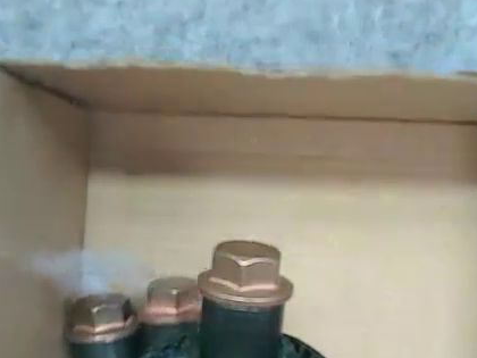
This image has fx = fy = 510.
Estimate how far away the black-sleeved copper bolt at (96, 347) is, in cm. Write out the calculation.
Real size: about 1.7 cm
Edge pixels: (70, 353), (132, 341)
Size in pixels = sqrt((132 - 70)^2 + (353 - 341)^2) = 63 px
Distance = focal length * real size / size in pixels = 510 * 1.7 / 63 = 13.8 cm
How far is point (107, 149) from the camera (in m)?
0.151
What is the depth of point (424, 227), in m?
0.154
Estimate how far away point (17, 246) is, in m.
0.113
